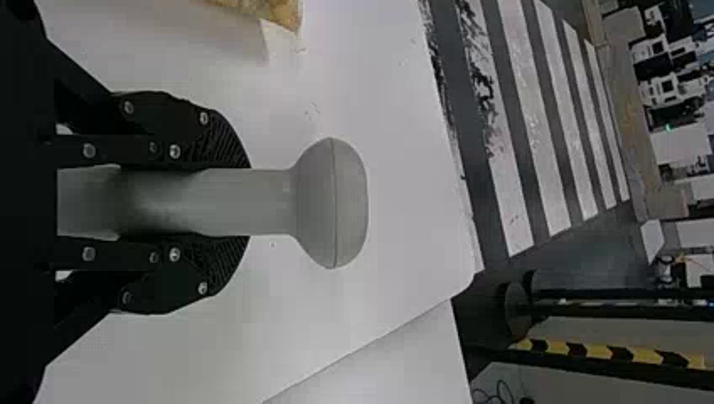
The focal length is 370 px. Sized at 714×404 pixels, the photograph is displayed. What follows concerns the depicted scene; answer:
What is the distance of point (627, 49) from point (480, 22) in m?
5.44

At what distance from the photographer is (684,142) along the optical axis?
661.7cm

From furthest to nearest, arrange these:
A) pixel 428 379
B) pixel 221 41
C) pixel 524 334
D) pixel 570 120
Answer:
1. pixel 570 120
2. pixel 524 334
3. pixel 428 379
4. pixel 221 41

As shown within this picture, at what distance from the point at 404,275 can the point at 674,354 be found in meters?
1.91

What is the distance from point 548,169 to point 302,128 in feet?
10.10

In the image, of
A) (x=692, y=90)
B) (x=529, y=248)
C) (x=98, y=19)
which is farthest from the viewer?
(x=692, y=90)

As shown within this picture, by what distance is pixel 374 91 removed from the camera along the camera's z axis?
39.1cm

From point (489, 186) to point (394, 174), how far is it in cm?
193.9

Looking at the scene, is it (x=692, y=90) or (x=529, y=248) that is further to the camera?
(x=692, y=90)

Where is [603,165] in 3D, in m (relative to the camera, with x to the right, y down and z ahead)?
(2.864, -0.413, 4.317)

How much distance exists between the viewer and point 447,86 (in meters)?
2.04

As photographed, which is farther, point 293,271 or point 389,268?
point 389,268

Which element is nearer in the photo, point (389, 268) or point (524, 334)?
point (389, 268)

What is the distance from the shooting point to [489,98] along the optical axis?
2401mm

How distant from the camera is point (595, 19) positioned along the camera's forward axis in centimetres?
521.1

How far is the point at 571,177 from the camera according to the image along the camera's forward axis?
3.35 m

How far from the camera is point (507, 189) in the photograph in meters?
2.35

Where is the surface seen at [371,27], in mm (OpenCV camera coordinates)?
(10, -193, 407)

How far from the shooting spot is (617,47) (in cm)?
586.7

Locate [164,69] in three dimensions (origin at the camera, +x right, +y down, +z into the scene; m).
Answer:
(-0.133, -0.087, 0.242)

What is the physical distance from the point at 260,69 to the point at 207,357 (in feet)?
0.71

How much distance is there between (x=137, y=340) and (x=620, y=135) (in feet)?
21.52

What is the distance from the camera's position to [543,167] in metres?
2.88
